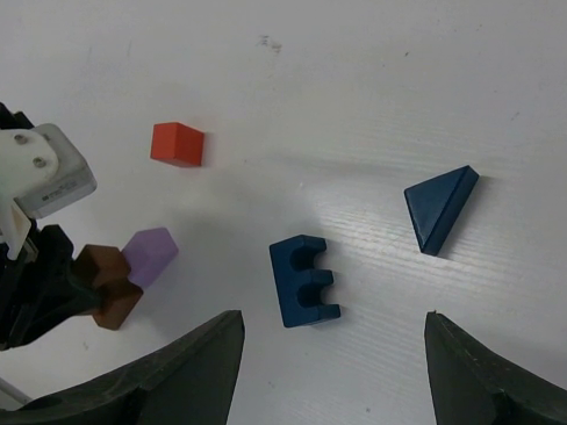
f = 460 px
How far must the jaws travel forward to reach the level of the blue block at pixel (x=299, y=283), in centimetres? 10.4 cm ahead.
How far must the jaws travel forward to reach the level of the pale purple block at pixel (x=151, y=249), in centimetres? 17.5 cm ahead.
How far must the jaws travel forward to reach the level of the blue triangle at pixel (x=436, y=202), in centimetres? 11.6 cm ahead.
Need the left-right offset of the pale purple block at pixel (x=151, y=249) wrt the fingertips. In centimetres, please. Looks like 16.3 cm left.
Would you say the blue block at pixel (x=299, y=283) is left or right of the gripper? It's left for the blue block at pixel (x=299, y=283).
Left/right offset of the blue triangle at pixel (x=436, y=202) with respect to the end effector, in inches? Something like 2.2 in right.
